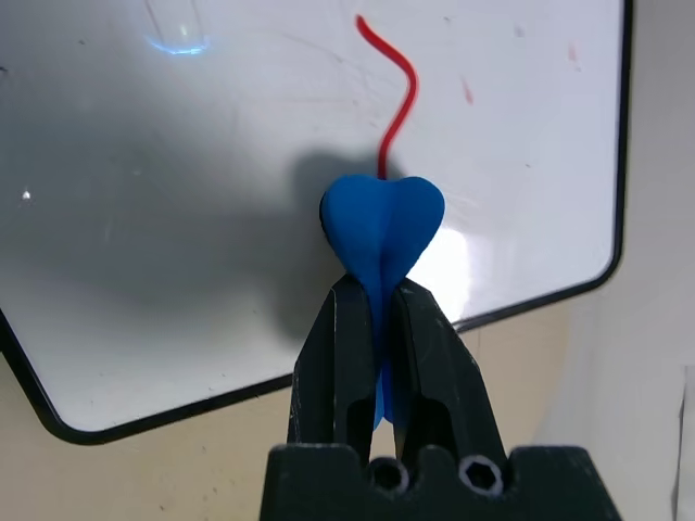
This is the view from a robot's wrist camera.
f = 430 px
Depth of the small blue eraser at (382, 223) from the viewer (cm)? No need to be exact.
I'd estimate 12 cm.

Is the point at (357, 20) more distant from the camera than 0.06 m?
yes

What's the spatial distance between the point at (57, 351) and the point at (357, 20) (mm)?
Just about 134 mm.

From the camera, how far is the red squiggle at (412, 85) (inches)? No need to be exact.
Approximately 5 in.

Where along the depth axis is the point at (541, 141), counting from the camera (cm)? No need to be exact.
Estimated at 16 cm.

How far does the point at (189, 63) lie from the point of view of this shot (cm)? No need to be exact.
Roughly 12 cm from the viewpoint.

